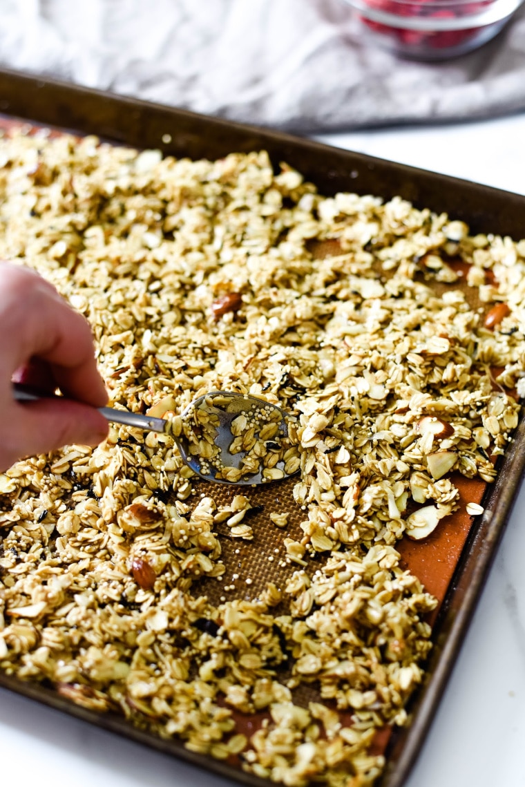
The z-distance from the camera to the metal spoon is 26.0 in.
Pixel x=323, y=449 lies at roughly 25.9 in from the camera.
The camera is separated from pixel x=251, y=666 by 23.3 in.
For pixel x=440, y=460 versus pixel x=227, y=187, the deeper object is pixel x=227, y=187.
